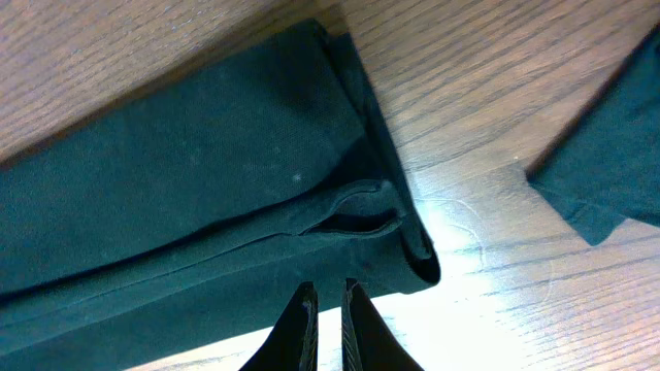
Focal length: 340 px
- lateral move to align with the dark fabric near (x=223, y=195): Left by 5.4 centimetres.
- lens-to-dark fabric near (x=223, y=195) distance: 17.2 centimetres.
